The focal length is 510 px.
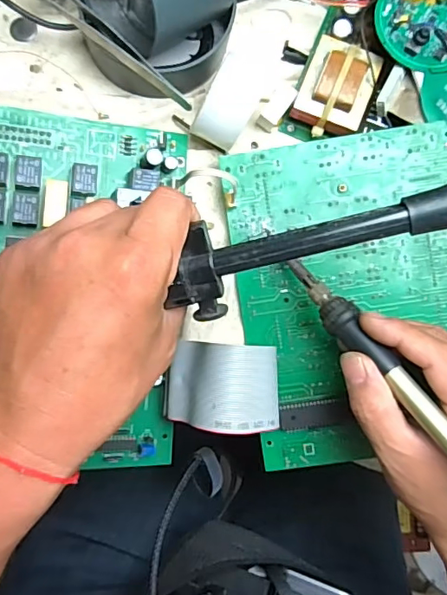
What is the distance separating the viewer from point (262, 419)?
315mm

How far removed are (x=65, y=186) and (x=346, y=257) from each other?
0.625 ft

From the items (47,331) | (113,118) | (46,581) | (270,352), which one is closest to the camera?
(47,331)

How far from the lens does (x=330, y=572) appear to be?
478 mm

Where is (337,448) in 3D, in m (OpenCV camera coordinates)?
(0.077, 0.102, 0.359)

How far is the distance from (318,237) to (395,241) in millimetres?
141

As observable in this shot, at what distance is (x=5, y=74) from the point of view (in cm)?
34.9

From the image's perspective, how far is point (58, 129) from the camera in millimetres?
322

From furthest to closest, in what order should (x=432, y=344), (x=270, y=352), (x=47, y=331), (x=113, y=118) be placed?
1. (x=113, y=118)
2. (x=270, y=352)
3. (x=432, y=344)
4. (x=47, y=331)

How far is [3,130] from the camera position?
12.18 inches

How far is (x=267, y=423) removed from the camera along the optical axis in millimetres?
316

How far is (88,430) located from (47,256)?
0.073 meters

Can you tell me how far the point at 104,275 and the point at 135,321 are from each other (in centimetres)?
2.3

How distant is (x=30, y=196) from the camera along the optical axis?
0.305 meters

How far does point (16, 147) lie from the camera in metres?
0.313

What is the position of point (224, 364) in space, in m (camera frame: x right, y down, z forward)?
(0.000, 0.040, 0.313)

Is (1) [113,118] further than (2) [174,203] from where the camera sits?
Yes

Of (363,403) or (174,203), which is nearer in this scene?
(174,203)

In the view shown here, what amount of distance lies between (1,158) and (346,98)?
0.230 meters

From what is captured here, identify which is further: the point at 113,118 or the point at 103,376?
the point at 113,118

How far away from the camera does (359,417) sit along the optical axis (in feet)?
0.962

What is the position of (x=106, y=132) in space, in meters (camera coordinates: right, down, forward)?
(-0.079, -0.111, 0.333)

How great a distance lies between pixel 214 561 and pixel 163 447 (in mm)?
102
